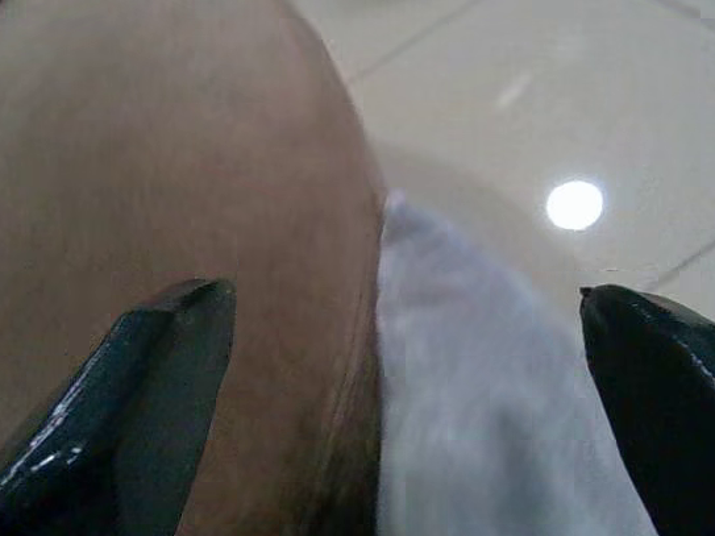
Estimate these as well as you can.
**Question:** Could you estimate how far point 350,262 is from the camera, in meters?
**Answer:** 0.274 meters

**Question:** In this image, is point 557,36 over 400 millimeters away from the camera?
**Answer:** yes

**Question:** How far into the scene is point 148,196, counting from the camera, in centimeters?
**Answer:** 28.5 centimeters

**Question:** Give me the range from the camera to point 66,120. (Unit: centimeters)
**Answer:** 34.2 centimeters

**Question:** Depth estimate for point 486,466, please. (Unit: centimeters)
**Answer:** 20.1 centimeters

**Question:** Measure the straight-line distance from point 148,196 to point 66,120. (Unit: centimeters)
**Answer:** 10.9 centimeters

